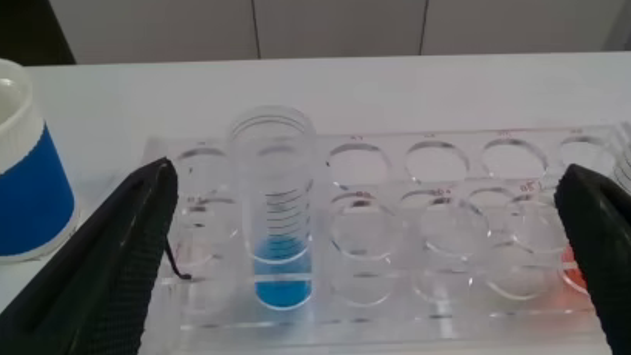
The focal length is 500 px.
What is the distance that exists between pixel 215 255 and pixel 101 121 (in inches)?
7.33

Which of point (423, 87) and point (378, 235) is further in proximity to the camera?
point (423, 87)

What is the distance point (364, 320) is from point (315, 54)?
1062 millimetres

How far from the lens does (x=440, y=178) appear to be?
234 mm

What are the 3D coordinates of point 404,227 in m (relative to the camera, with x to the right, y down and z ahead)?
(0.038, 0.022, 0.213)

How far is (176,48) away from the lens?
44.91 inches

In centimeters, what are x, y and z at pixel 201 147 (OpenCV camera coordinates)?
(-5.5, -1.4, 24.3)

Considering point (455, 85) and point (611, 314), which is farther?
point (455, 85)

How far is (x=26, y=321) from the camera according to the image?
73 mm

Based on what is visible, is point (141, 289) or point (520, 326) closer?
point (141, 289)

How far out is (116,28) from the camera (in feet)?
3.485

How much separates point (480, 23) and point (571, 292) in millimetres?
934

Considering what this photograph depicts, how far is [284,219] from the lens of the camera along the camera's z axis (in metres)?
0.185

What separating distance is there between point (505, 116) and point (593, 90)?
7.9cm

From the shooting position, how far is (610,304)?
0.313 ft

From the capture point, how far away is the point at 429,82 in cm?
38.3

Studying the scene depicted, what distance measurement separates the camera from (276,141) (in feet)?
0.585

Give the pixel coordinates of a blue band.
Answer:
(2, 201)
